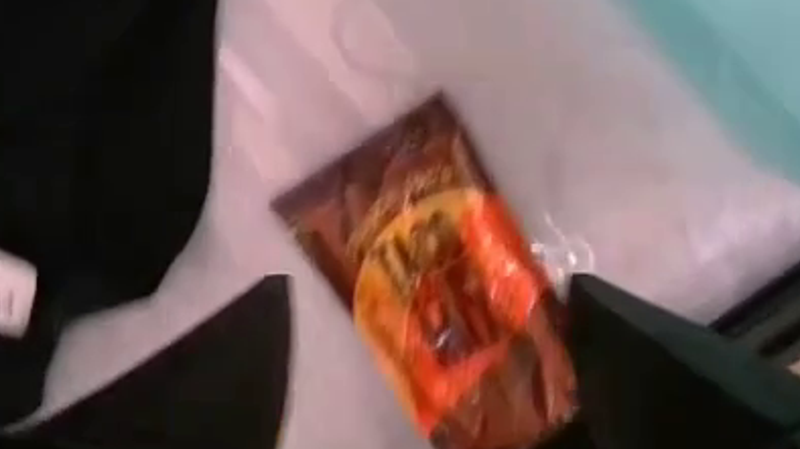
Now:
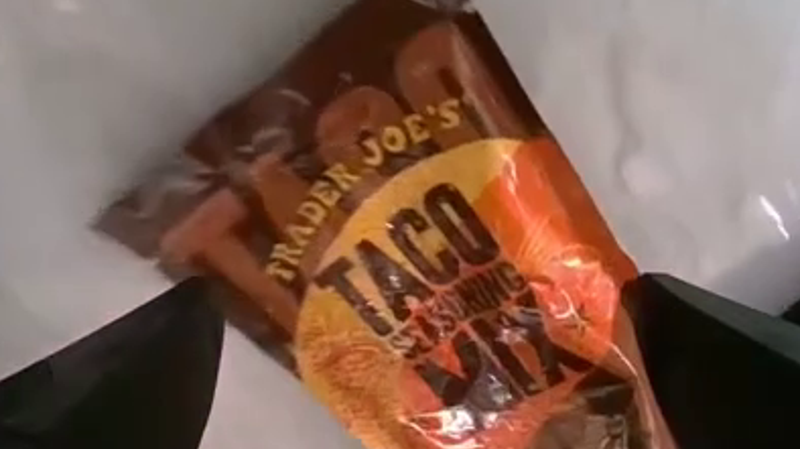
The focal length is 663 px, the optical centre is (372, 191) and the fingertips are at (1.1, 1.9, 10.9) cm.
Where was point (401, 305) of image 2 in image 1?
[412, 278]
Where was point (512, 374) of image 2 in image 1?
[470, 333]
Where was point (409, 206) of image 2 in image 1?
[422, 219]
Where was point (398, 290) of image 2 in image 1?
[411, 268]
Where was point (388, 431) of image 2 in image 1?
[398, 358]
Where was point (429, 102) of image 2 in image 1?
[438, 166]
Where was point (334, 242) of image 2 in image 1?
[381, 234]
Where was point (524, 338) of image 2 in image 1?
[478, 311]
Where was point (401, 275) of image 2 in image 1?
[413, 259]
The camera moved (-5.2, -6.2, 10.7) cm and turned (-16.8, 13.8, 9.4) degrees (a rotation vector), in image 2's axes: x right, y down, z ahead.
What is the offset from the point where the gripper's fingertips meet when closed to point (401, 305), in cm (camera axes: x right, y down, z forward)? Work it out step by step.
In image 1: (412, 278)
Lens distortion: small
With the camera's turn undone = (412, 278) rotated by (16.8, -13.8, -9.4) degrees = (248, 87)
Disparity in y = 87 - 305 = -218 px
Pixels from centre = 87 - 191 = -104 px
Depth = (focal length * move down - pixels from centre * move ahead) / disparity = (663 * (-6.2) - (-104) * 10.7) / (-218) = (-4110.6 - (-1112.8)) / (-218) = -2997.8 / (-218) = 13.8 cm
Right of the camera = (x - centre x) * depth / focal length = (401 - 372) * 13.8 / 663 = 0.6 cm
Down from the camera = (y - centre y) * depth / focal length = (305 - 191) * 13.8 / 663 = 2.4 cm
From the fingertips = (right, down, depth) - fingertips = (0.6, 2.4, 13.8) - (1.1, 1.9, 10.9) = (-0.5, 0.5, 2.9) cm
Between the fingers? no
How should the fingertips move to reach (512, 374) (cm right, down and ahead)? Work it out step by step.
In image 1: (470, 333)
Lens distortion: small
With the camera's turn undone = (470, 333) rotated by (16.8, -13.8, -9.4) degrees = (314, 132)
Disparity in y = 132 - 374 = -242 px
Pixels from centre = 132 - 191 = -59 px
Depth = (focal length * move down - pixels from centre * move ahead) / disparity = (663 * (-6.2) - (-59) * 10.7) / (-242) = (-4110.6 - (-631.3)) / (-242) = -3479.3 / (-242) = 14.4 cm
Right of the camera = (x - centre x) * depth / focal length = (512 - 372) * 14.4 / 663 = 3.0 cm
Down from the camera = (y - centre y) * depth / focal length = (374 - 191) * 14.4 / 663 = 4.0 cm
From the fingertips = (right, down, depth) - fingertips = (3.0, 4.0, 14.4) - (1.1, 1.9, 10.9) = (1.9, 2.1, 3.5) cm
Between the fingers? no
